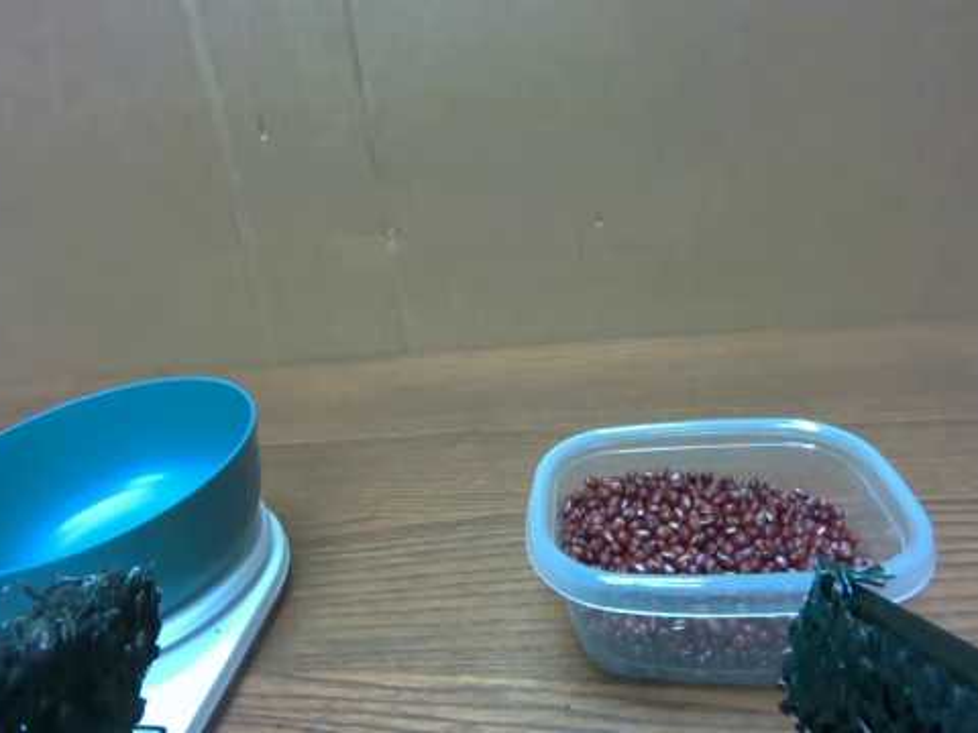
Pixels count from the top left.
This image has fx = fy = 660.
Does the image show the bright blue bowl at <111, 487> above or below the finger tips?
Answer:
above
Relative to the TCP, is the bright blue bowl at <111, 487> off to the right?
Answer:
no
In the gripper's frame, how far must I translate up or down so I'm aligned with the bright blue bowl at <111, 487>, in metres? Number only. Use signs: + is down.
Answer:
0.163
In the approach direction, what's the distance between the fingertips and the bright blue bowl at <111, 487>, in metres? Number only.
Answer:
0.257
